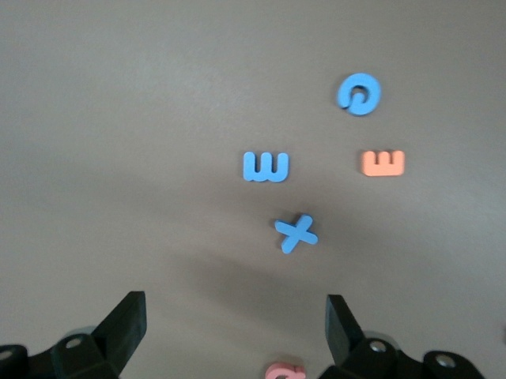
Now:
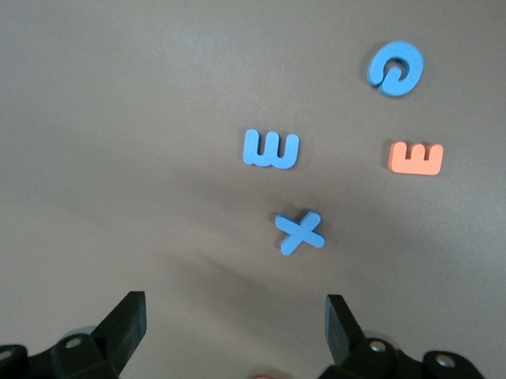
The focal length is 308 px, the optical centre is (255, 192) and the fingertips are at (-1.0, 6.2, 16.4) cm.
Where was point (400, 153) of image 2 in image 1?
[370, 160]
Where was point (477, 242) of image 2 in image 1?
[440, 225]
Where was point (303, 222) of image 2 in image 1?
[298, 224]
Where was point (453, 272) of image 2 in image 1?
[424, 252]
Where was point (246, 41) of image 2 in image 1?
[236, 80]
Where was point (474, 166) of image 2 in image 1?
[429, 165]
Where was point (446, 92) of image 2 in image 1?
[400, 109]
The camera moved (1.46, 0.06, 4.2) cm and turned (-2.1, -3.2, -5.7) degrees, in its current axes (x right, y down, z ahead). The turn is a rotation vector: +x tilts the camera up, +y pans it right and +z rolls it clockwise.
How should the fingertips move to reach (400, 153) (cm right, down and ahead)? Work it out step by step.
Same point in image 1: (370, 160)
Lens distortion: small
Without the rotation = (370, 160) rotated by (2.1, 3.2, 5.7) degrees = (394, 160)
Shift in y = 160 − 153 = 7 px, too small to triangulate
Depth by eye ≈ 20.1 cm
Right of the camera = (x − centre x) × depth / focal length = (400 − 255) × 20.1 / 308 = 9.5 cm
Down from the camera = (y − centre y) × depth / focal length = (153 − 192) × 20.1 / 308 = -2.5 cm
Offset = (right, down, depth) − fingertips = (9.5, -2.5, 20.1) − (-1.0, 6.2, 16.4) = (10.5, -8.7, 3.7) cm
Is that point where the fingertips would close? no
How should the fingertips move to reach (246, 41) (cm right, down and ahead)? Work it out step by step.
Same point in image 1: (236, 80)
Lens distortion: small
Without the rotation = (236, 80) rotated by (2.1, 3.2, 5.7) degrees = (265, 67)
Shift in y = 67 − 41 = 26 px
Pixels from centre = 67 − 192 = -125 px
Depth = (focal length × move down − pixels from centre × move ahead) / shift = (308 × 0.06 − (-125) × 4.2) / 26 = (18.48 − (-525)) / 26 = 543.48 / 26 = 20.9 cm
Right of the camera ≈ -0.6 cm
Down from the camera ≈ -10.4 cm
Offset = (right, down, depth) − fingertips = (-0.6, -10.4, 20.9) − (-1.0, 6.2, 16.4) = (0.4, -16.6, 4.5) cm
Is that point where the fingertips would close? no
